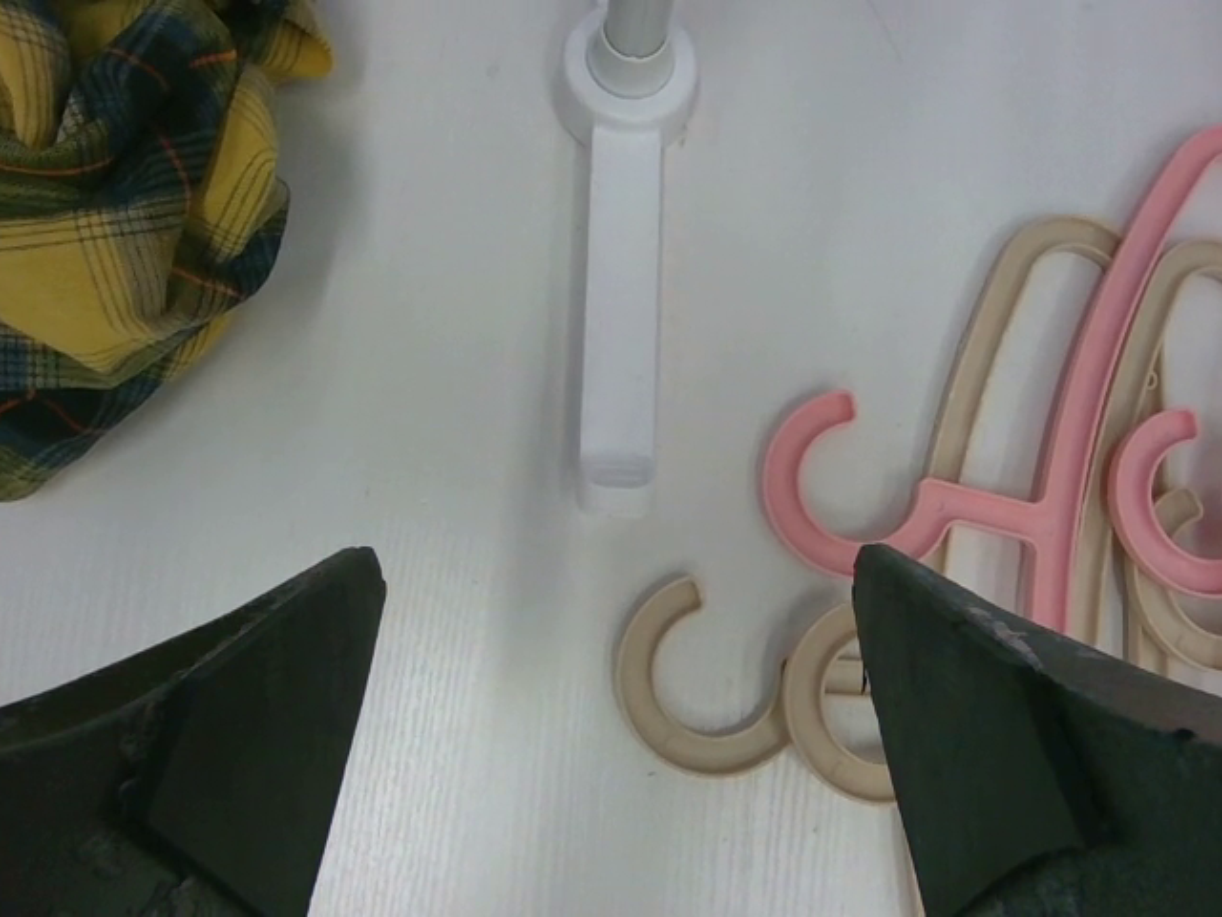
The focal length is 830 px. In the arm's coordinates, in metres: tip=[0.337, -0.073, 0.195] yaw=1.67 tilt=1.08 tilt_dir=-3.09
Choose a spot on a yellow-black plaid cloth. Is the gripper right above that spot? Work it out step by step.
Yellow-black plaid cloth: pixel (48, 195)
Spot straight below the gripper: (576, 595)
Offset right in the image: about -0.158 m
Offset up in the image: about 0.111 m
Image right, in the arm's axes = (cos(yaw), sin(yaw)) = (cos(1.67), sin(1.67)) = (-0.099, 0.995)
Image up, in the arm's axes = (-sin(yaw), cos(yaw)) = (-0.995, -0.099)
Move = offset right * image right + offset up * image up = -0.158 * (-0.099, 0.995) + 0.111 * (-0.995, -0.099) = (-0.095, -0.168) m
New position = tip + move = (0.337, -0.073) + (-0.095, -0.168) = (0.242, -0.241) m
Length of the move = sqrt((-0.095)^2 + (-0.168)^2) = 0.193 m
Lined up (within 0.02 m)? 0.193 >= 0.02, so no
